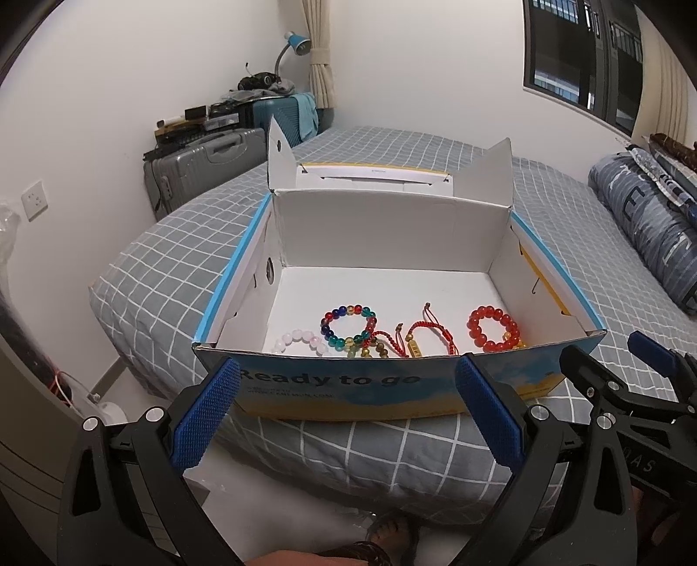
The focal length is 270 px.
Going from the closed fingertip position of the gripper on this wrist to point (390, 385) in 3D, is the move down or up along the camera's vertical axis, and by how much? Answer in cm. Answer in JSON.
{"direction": "down", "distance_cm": 3.3}

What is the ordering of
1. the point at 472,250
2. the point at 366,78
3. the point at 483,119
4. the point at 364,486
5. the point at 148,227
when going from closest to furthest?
the point at 364,486 < the point at 472,250 < the point at 148,227 < the point at 483,119 < the point at 366,78

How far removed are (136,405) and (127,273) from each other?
0.647 metres

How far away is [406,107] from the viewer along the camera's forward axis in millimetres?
1086

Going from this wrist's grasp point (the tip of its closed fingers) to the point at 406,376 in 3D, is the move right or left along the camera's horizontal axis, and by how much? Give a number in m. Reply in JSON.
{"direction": "right", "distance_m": 0.038}

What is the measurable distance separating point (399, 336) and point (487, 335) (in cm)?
11.6

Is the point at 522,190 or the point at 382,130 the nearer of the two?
the point at 522,190

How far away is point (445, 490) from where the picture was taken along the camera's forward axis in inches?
7.45

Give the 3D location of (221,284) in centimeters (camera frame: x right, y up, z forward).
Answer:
(-9.2, 0.0, 18.3)

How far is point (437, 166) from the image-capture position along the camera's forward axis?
90.1 cm

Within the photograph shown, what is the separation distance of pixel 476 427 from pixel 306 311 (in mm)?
232

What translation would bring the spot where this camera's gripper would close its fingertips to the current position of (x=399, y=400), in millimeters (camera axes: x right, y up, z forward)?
(40, -53, 57)

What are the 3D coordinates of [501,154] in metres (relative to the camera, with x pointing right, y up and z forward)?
(0.245, 0.207, 0.333)

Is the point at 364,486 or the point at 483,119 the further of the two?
the point at 483,119

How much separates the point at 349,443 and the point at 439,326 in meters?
0.163

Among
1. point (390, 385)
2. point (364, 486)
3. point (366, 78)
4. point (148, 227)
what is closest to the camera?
point (390, 385)

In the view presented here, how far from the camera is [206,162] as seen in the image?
699 mm

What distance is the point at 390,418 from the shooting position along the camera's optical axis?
0.217 meters

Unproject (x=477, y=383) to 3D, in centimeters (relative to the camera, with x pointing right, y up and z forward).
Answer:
(4.9, -3.7, 8.8)

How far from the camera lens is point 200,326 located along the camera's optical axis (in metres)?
0.156

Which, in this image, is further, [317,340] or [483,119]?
[483,119]

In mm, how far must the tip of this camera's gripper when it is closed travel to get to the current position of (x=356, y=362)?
20

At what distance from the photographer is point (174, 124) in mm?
665

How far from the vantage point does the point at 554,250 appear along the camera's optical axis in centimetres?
47.8

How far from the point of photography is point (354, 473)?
214 millimetres

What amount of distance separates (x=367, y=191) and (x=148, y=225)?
0.911m

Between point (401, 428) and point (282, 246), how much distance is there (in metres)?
0.273
